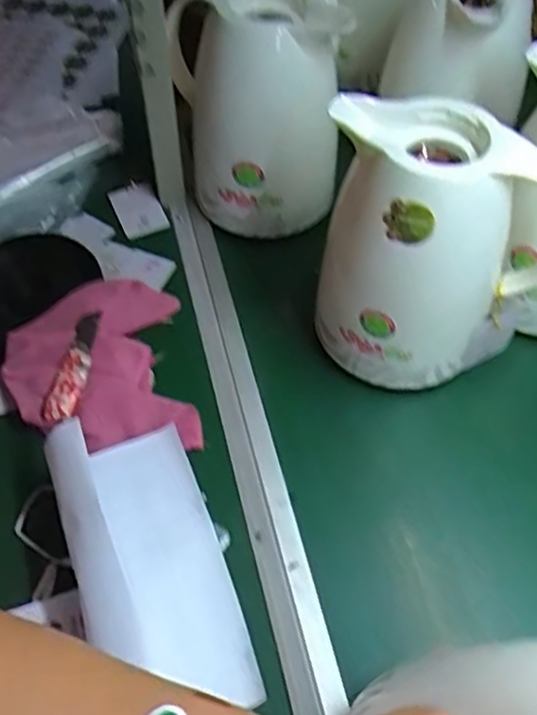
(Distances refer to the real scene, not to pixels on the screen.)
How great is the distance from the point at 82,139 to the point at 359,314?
447 millimetres

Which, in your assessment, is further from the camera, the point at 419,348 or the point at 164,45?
the point at 164,45

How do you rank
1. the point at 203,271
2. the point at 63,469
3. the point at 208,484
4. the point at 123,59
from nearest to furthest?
the point at 63,469
the point at 208,484
the point at 203,271
the point at 123,59

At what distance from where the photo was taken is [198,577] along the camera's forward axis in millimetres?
541

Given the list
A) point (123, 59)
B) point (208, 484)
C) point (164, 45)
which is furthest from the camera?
point (123, 59)

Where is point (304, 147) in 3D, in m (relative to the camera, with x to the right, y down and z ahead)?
(0.037, -0.211, 0.679)

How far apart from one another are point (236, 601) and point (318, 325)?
0.868 feet

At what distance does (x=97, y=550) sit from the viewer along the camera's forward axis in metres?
0.505

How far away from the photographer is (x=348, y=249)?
56.9 centimetres

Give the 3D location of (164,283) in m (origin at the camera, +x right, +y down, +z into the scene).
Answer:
(-0.112, -0.079, 0.729)

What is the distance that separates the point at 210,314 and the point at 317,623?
31.9cm

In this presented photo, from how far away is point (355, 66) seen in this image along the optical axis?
87.2cm

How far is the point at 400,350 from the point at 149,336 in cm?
24.1

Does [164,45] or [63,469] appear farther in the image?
[164,45]

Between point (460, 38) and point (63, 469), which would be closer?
point (63, 469)

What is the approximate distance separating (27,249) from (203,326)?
198 millimetres

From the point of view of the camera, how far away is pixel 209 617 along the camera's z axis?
52.2cm

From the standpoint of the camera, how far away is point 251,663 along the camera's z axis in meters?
0.511

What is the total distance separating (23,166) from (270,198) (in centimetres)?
28.9

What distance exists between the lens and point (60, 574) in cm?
55.1

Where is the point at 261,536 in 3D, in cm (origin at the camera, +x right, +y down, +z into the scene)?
(-0.6, 14.7, 56.5)

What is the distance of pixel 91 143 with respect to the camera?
2.627 feet

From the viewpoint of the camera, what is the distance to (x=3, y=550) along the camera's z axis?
0.566 m
